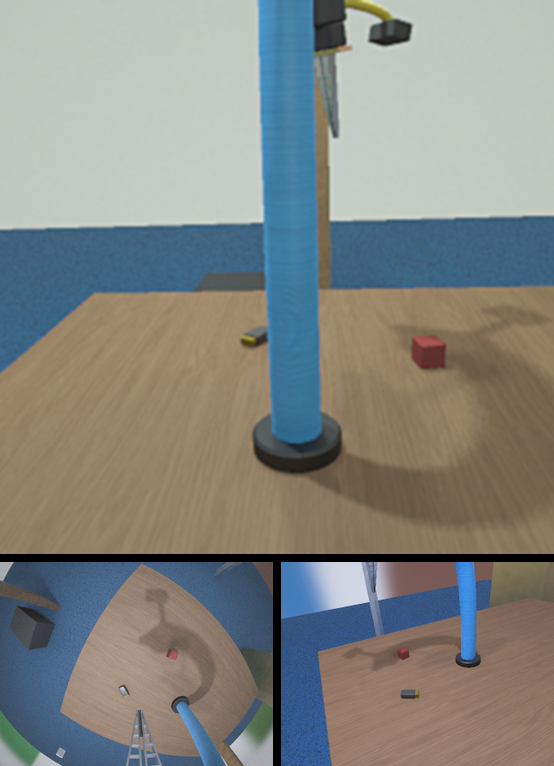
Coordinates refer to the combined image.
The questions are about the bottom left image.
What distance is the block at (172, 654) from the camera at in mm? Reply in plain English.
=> Somewhere near 380 millimeters.
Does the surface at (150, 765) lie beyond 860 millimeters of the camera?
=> yes
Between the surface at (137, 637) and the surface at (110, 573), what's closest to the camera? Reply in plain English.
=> The closer one is the surface at (137, 637).
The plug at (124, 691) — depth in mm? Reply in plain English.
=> Roughly 422 millimeters.
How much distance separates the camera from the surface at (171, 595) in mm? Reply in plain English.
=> It's 360 millimeters away.
